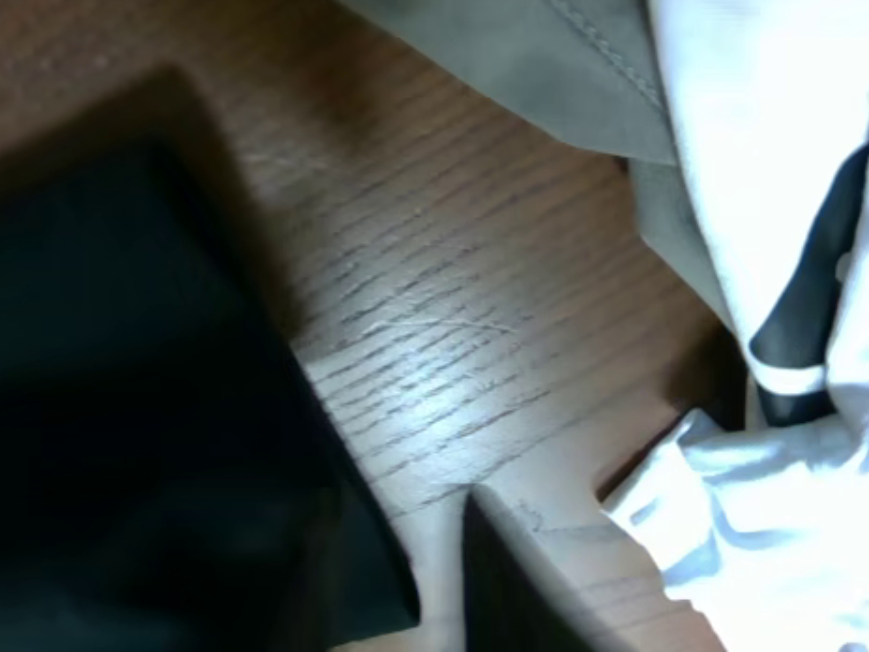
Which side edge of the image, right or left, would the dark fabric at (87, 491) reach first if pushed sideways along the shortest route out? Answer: left
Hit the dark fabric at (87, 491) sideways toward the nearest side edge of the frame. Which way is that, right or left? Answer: left
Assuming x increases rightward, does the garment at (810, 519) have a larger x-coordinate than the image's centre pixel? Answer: yes
